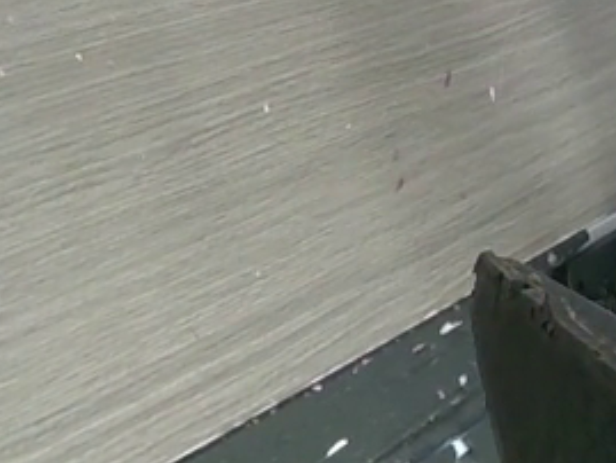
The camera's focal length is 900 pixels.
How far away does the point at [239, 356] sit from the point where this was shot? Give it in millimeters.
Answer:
~400 mm
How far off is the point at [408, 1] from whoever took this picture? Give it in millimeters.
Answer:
~483 mm
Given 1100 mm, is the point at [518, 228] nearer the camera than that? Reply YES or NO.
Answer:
YES
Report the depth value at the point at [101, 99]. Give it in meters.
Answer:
~0.370 m
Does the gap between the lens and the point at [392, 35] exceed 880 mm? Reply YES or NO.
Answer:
NO
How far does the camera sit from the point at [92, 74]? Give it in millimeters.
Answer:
~368 mm
